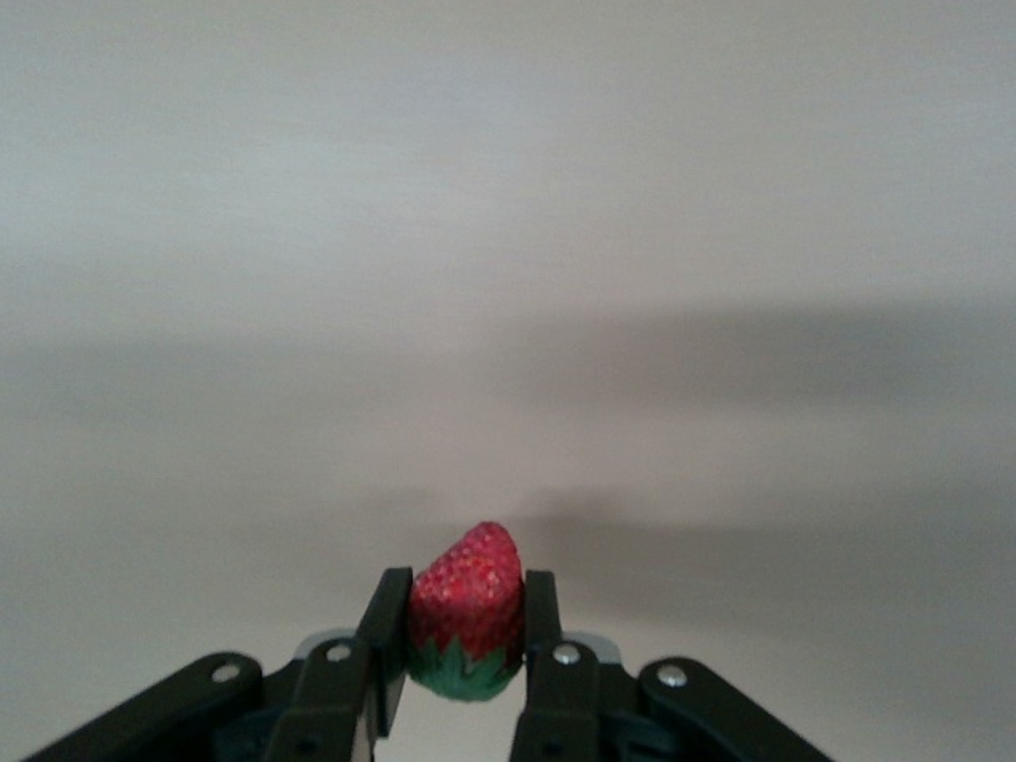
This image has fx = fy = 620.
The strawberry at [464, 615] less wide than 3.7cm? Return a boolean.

true

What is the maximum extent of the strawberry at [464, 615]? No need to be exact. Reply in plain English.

Roughly 4cm.

